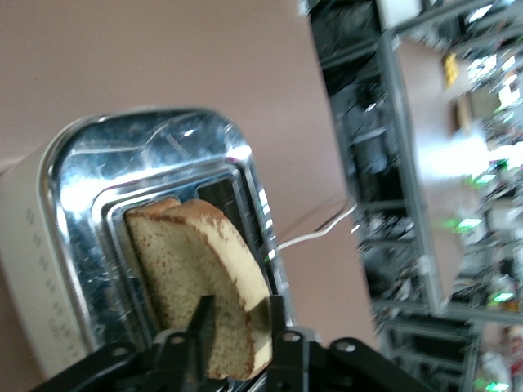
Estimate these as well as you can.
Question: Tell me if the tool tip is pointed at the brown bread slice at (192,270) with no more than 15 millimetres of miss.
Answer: no

